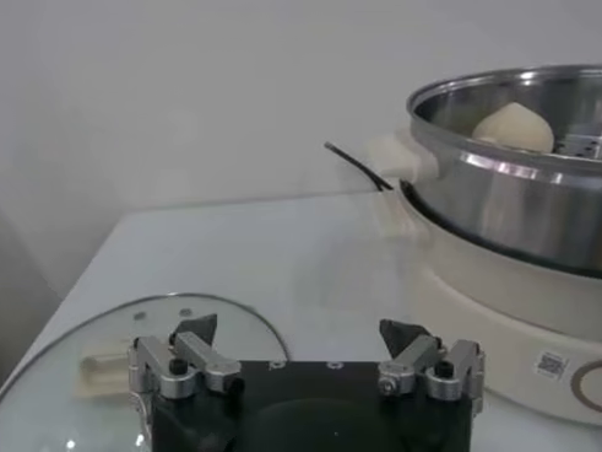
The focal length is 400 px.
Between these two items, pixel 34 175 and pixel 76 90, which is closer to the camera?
pixel 76 90

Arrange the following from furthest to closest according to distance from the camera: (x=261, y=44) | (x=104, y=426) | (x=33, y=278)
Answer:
(x=33, y=278) > (x=261, y=44) > (x=104, y=426)

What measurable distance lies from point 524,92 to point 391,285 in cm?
25.7

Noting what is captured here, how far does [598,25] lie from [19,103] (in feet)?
2.844

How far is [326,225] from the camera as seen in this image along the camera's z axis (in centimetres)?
62.4

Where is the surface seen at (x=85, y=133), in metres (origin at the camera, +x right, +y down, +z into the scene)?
(-0.348, -0.149, 0.628)

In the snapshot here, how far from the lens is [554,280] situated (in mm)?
280

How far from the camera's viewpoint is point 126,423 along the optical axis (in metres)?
0.348

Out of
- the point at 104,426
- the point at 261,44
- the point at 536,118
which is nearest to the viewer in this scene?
the point at 104,426

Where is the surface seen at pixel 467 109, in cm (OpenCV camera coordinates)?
(17.8, -12.4, 44.3)

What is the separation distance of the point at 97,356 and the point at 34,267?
0.520 m

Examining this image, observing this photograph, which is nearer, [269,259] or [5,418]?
[5,418]

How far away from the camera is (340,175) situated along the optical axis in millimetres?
698

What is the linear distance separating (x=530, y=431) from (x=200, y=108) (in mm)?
570

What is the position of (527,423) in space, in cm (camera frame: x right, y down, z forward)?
(18.6, 16.2, 33.9)

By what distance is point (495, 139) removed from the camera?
408mm

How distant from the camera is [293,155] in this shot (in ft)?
2.212

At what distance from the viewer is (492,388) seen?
35.3 centimetres

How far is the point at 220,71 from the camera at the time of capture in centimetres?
60.1

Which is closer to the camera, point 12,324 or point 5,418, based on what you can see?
point 5,418

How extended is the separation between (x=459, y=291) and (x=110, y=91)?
0.560m

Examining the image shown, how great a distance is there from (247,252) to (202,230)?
104 mm

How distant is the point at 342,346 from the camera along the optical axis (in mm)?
417
